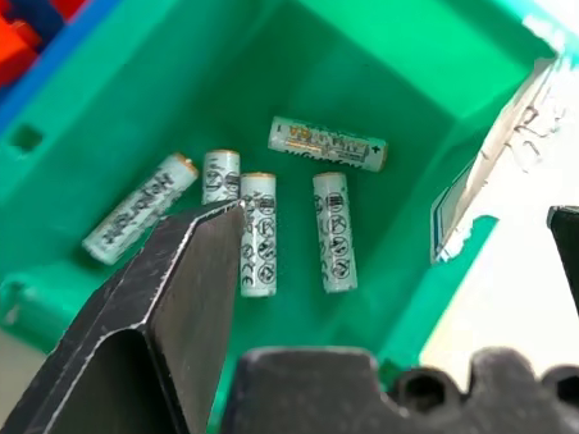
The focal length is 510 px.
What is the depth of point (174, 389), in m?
0.06
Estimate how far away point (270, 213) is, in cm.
20.7
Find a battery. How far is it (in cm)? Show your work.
Pixel: (146, 204)
Edge pixels: (94, 256), (189, 161)
Span in the image = sqrt((189 - 94)^2 + (256 - 161)^2) = 134 px
Actual span: about 5.0 cm
Depth = focal length * actual span / span in the image = 510 * 5.0 / 134 = 19.0 cm
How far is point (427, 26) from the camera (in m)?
0.18
